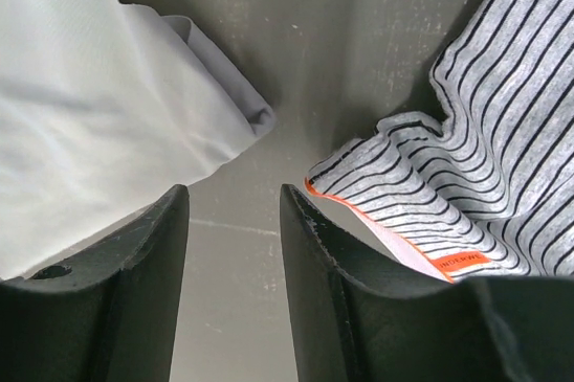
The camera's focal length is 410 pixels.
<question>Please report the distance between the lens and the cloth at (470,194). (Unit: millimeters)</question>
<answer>147 mm</answer>
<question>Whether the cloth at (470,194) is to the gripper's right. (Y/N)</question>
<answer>Y</answer>
